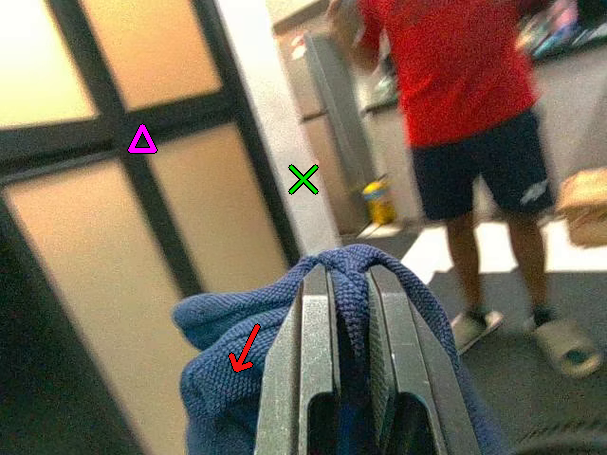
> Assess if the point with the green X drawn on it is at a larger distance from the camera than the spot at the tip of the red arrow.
Yes.
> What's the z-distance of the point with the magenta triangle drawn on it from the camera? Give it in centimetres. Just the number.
86.1
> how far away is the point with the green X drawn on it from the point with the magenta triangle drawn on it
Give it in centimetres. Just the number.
46.1
